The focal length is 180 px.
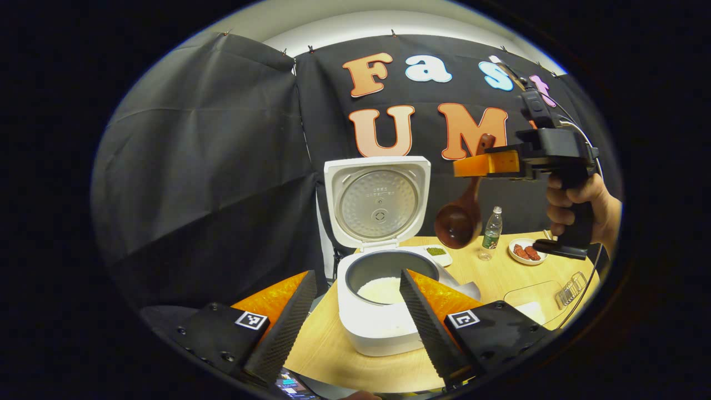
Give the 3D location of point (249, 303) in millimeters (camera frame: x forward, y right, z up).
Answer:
(81, -69, -74)

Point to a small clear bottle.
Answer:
(491, 233)

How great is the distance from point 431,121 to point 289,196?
2.576 ft

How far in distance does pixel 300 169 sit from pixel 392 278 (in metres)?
0.740

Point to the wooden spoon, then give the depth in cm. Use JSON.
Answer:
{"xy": [461, 219], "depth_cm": 24.0}

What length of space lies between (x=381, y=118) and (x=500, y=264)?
0.888 m

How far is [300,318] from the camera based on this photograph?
0.308ft

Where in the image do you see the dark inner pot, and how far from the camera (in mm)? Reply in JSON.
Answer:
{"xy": [389, 269], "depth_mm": 439}

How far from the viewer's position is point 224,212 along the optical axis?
48.5 centimetres

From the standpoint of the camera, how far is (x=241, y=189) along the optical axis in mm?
556

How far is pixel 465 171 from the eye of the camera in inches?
7.80

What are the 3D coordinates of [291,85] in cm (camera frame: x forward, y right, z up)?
(76.6, -37.2, 77.1)

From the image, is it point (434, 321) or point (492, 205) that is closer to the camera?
point (434, 321)

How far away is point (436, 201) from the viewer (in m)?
0.810

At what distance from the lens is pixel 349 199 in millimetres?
386

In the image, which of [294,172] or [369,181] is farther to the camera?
[294,172]

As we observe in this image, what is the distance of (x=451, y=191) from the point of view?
2.511ft

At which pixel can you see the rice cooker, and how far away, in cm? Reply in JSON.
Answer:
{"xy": [383, 311], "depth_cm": 22.0}

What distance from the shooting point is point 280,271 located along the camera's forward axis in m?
0.734

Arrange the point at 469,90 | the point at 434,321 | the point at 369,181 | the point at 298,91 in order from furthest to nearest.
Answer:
1. the point at 298,91
2. the point at 469,90
3. the point at 369,181
4. the point at 434,321

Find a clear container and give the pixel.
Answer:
[550, 297]

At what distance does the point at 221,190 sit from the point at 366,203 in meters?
0.485

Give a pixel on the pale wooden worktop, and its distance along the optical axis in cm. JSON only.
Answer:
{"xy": [489, 272], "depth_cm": 43.5}
